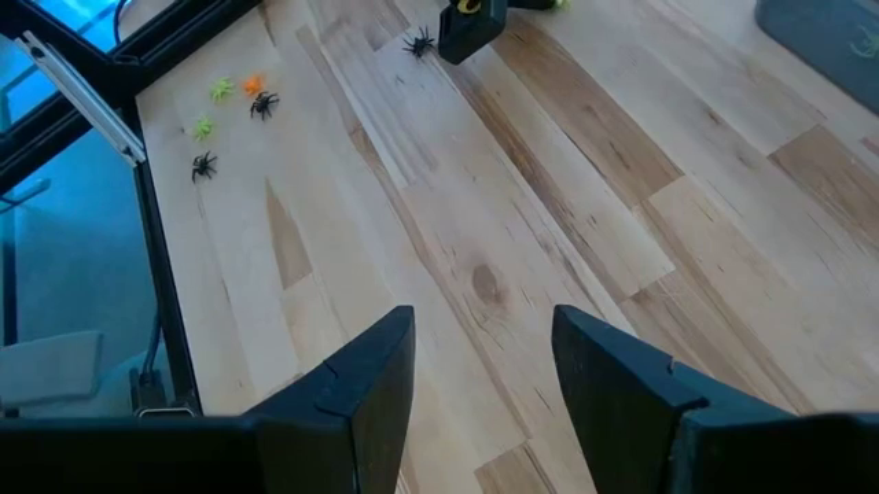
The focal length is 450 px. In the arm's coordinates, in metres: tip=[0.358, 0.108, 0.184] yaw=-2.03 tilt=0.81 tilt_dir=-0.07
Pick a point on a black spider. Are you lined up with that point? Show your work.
Black spider: at (419, 43)
Going straight down, the gripper lands at: (577, 382)
Offset right in the picture ≈ -0.112 m
Offset up in the picture ≈ 0.306 m
Picture right, in the arm's axes = (cos(yaw), sin(yaw)) = (cos(-2.03), sin(-2.03)) = (-0.443, -0.896)
Picture up, in the arm's axes = (-sin(yaw), cos(yaw)) = (0.896, -0.443)
Move = offset right × picture right + offset up × picture up = -0.112 × (-0.443, -0.896) + 0.306 × (0.896, -0.443) = (0.324, -0.035) m
Goal = tip + move = (0.358, 0.108) + (0.324, -0.035) = (0.682, 0.073) m
Distance to move = √(0.324² + (-0.035)²) = 0.326 m
Lined up (within 0.02 m)? 0.326 ≥ 0.02, so no
